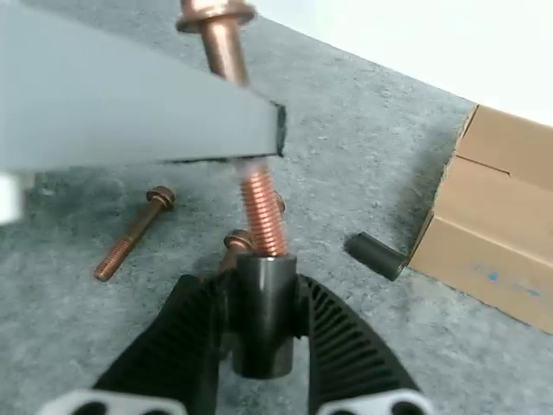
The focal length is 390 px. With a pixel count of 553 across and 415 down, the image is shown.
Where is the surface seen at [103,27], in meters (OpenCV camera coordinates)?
(-0.225, -0.222, 0.481)

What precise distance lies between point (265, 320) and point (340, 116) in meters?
0.299

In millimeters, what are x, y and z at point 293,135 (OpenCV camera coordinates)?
(6, -66, 353)

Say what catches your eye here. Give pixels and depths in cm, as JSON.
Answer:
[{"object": "box wall", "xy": [496, 245], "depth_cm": 21.4}, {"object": "loose sleeve", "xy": [377, 254], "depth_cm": 24.8}, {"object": "black sleeve", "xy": [262, 315], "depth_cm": 11.8}]

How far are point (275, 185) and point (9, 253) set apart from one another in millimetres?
178

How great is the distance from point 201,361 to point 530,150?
1.068ft

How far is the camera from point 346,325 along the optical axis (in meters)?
0.101

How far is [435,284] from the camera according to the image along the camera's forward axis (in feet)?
0.823

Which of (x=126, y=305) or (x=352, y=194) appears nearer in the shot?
(x=126, y=305)

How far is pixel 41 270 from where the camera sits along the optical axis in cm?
23.2

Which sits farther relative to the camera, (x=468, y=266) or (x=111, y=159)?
(x=468, y=266)

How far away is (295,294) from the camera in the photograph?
0.123 meters

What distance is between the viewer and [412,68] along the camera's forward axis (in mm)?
452

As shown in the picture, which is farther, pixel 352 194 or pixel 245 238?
pixel 352 194

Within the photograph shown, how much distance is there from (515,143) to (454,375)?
8.08 inches

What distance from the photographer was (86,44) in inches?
2.40

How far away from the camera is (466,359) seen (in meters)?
0.216

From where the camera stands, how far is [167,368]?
3.29 inches
